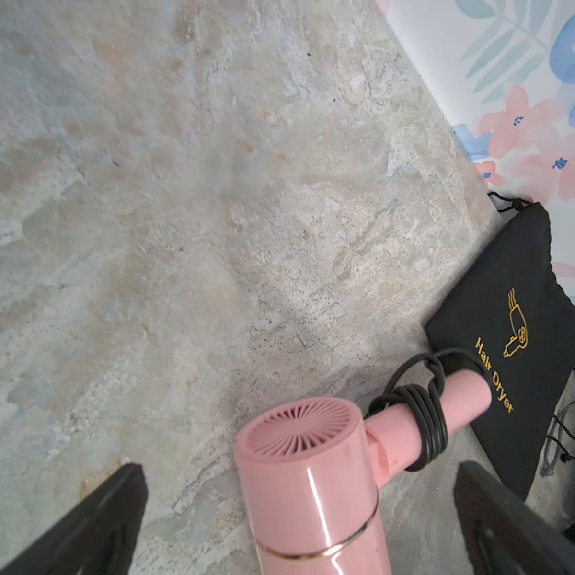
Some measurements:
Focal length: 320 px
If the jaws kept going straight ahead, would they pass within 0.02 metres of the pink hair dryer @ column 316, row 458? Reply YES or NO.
NO

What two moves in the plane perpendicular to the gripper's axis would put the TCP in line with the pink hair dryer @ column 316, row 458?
right 0.006 metres; down 0.031 metres

